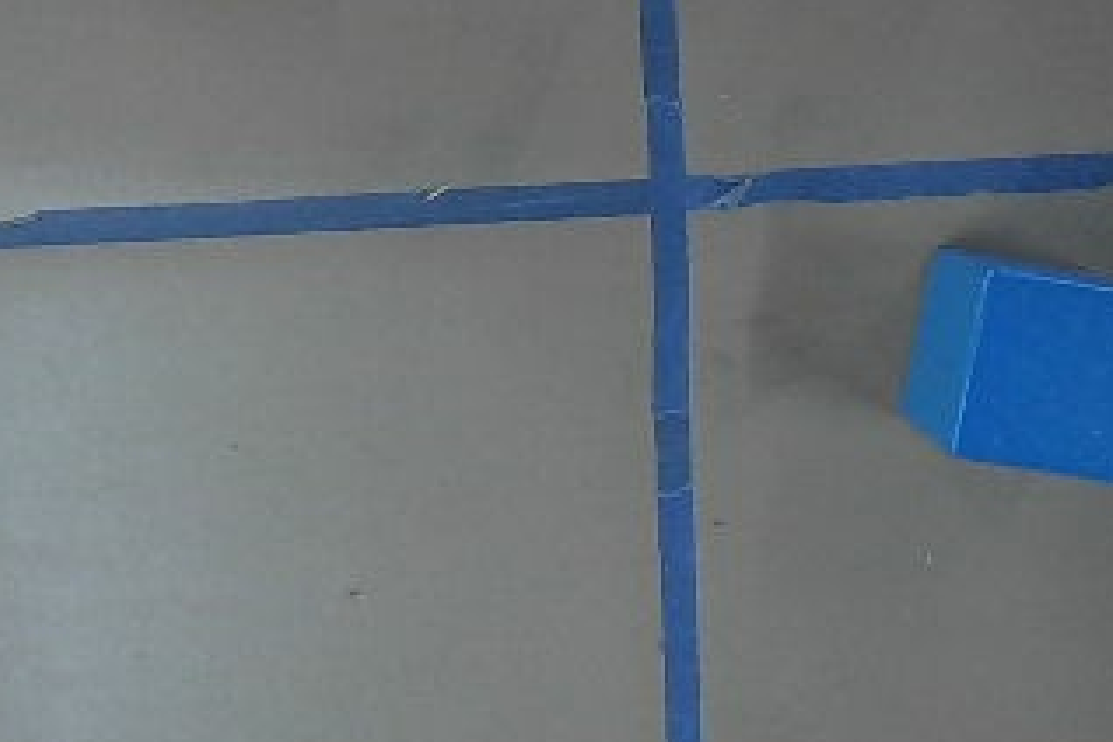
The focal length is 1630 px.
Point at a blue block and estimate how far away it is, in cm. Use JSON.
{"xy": [1041, 362], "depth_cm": 40.0}
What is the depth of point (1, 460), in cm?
45.8
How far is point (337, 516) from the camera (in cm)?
46.0
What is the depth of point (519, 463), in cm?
45.7
